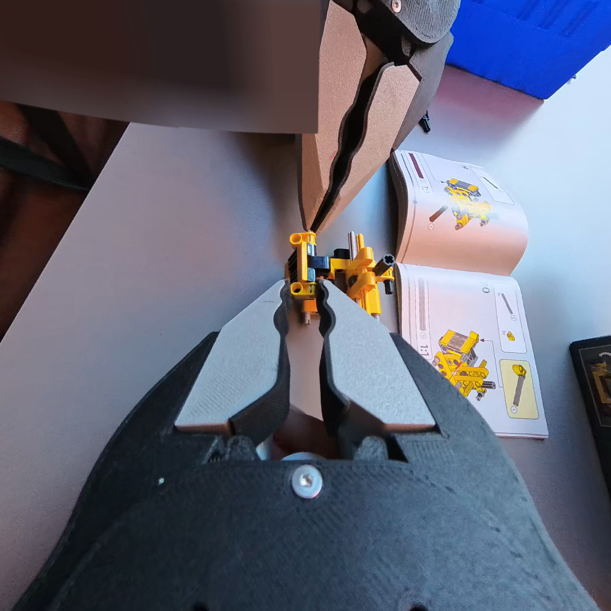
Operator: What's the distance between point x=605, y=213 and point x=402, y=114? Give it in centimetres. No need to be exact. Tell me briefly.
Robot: Straight-line distance, point x=605, y=213 to point x=402, y=114: 27 cm.
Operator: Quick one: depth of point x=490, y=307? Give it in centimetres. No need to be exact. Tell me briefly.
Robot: Judging by eye, point x=490, y=307 is 20 cm from the camera.
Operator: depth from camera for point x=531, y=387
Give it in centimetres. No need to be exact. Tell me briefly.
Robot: The range from the camera to point x=531, y=387 is 18 cm.
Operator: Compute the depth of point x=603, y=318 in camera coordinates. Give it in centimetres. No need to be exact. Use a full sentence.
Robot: The distance between the camera and point x=603, y=318 comes out to 21 cm.
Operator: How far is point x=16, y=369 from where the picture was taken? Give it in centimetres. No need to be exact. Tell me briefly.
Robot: In camera coordinates, point x=16, y=369 has a depth of 14 cm.
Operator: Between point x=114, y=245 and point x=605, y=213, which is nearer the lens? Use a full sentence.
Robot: The nearer to the camera, of point x=605, y=213 and point x=114, y=245, is point x=114, y=245.
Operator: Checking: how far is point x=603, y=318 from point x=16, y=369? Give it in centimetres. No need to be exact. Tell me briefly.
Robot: Going straight from point x=603, y=318 to point x=16, y=369 covers 42 cm.
